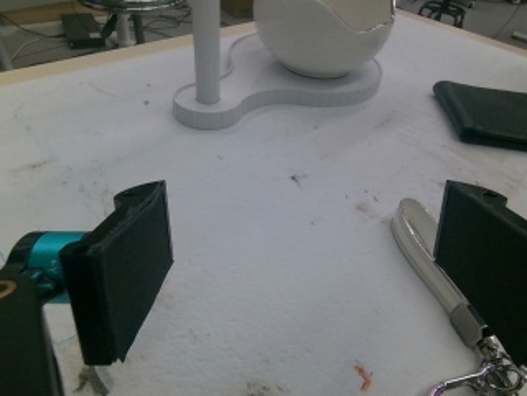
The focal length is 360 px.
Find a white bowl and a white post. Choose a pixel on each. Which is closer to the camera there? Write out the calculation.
White bowl: at (323, 37), depth ≈ 30.4 cm
White post: at (206, 48), depth ≈ 27.1 cm
Comparison: 27.1 < 30.4
Closer to the camera: white post
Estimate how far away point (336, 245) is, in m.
0.216
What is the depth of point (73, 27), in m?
1.977
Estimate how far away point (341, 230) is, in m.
0.225
